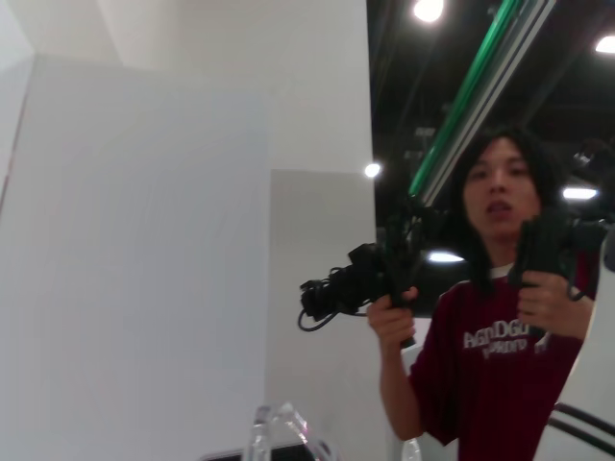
In this picture, how far from the camera is the point at x=183, y=177? Answer: around 92.3cm
Depth of the point at x=209, y=152 from the viewer? Answer: around 94.7cm
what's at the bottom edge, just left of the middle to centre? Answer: clear, transparent gripper fingers
Given the point at x=88, y=300 and the person near x=489, y=327, return the one farther from the camera. Answer: the person near x=489, y=327
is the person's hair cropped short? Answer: no, it's long
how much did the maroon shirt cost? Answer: can't tell from a photo
